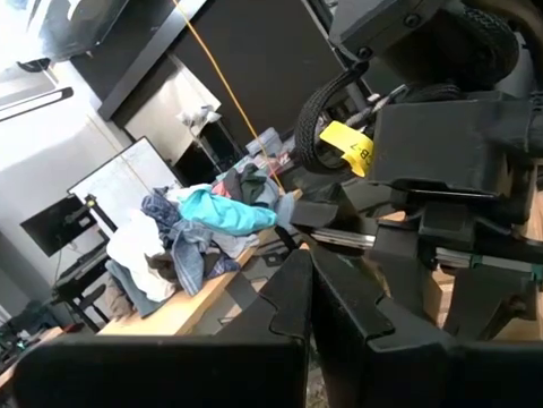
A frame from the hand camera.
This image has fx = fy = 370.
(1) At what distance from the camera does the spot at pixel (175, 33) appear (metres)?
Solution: 3.67 meters
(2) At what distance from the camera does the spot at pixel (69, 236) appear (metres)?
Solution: 3.33 meters
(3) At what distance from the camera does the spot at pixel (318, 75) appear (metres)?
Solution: 3.25 meters
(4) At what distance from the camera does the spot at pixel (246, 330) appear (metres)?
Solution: 0.06 meters
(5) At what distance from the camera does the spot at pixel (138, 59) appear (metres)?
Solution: 3.97 meters
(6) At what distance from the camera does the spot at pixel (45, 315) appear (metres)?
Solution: 3.52 meters
